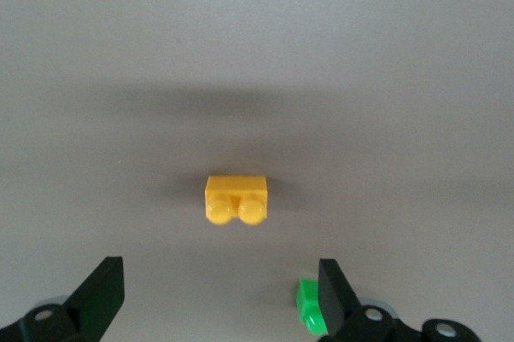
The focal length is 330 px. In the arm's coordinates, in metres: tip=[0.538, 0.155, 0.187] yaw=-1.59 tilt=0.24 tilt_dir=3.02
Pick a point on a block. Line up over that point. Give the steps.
Block: pixel (236, 198)
Going straight down, the gripper lands at: (237, 140)
Error right in the picture ≈ 0.000 m
Error up in the picture ≈ -0.046 m
Picture right, in the arm's axes = (cos(yaw), sin(yaw)) = (cos(-1.59), sin(-1.59)) = (-0.019, -1.000)
Picture up, in the arm's axes = (-sin(yaw), cos(yaw)) = (1.000, -0.019)
Move = error right · picture right + error up · picture up = 0.000 · (-0.019, -1.000) + (-0.046) · (1.000, -0.019) = (-0.046, 0.001) m
Target = tip + move = (0.538, 0.155) + (-0.046, 0.001) = (0.492, 0.156) m
Length of the move = √((-0.046)² + 0.001²) = 0.046 m
Lined up to begin with (within 0.02 m)? 0.046 ≥ 0.02, so no
